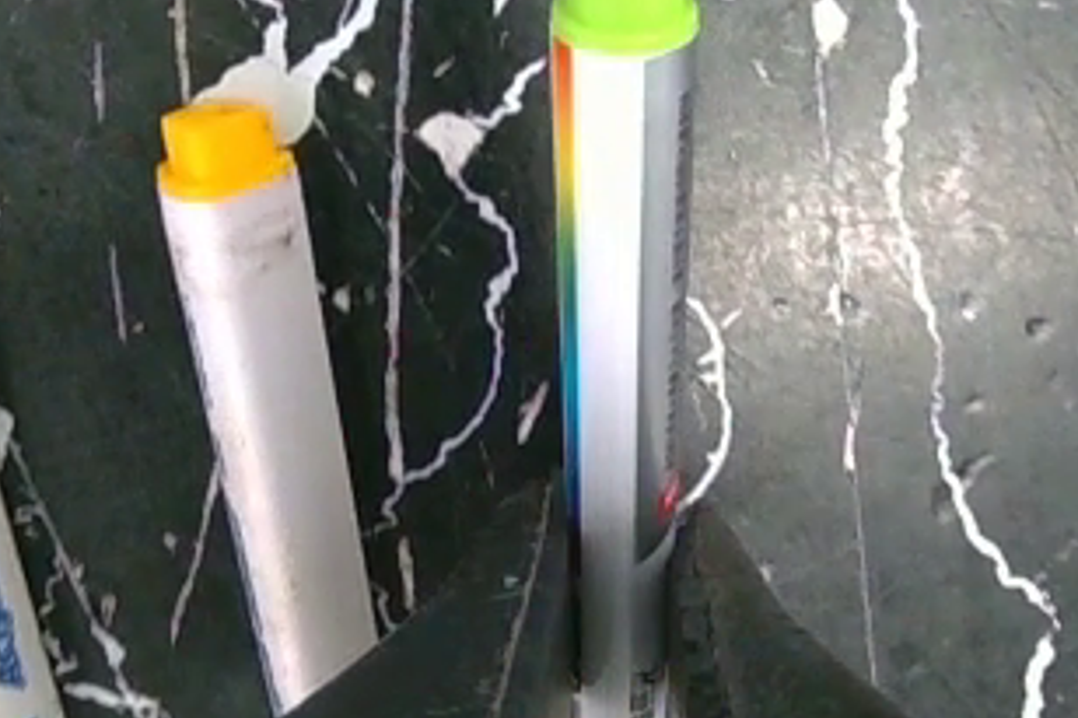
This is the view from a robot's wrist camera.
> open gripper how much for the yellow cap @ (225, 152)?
~1.1 centimetres
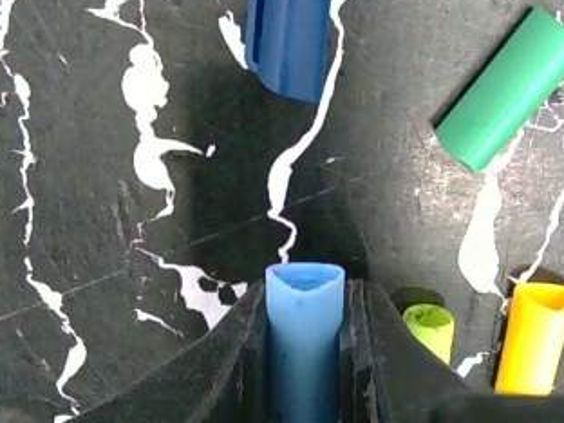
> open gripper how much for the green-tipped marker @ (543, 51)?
~1.2 centimetres
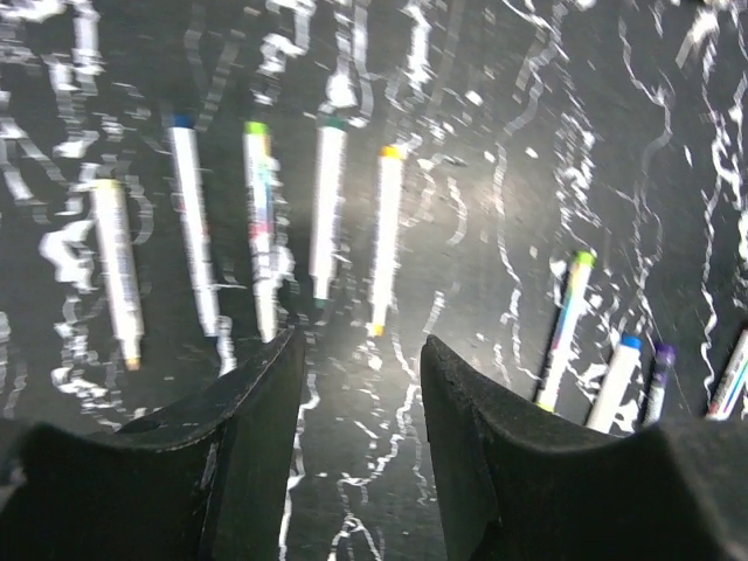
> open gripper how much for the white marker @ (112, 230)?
~1.8 centimetres
